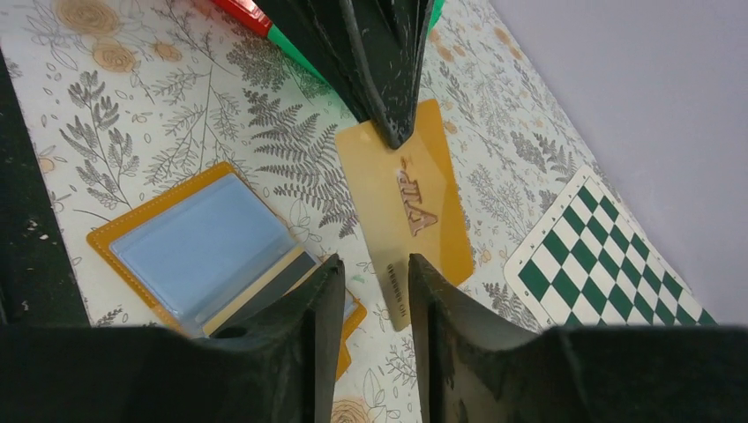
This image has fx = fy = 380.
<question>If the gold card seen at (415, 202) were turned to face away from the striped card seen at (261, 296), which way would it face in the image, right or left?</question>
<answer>Right</answer>
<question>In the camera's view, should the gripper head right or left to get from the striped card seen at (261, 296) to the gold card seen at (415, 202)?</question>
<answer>Right</answer>
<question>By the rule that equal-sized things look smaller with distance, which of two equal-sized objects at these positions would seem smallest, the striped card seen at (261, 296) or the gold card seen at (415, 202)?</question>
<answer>The striped card</answer>
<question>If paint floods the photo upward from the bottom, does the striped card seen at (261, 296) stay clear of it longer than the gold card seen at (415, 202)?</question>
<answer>No</answer>
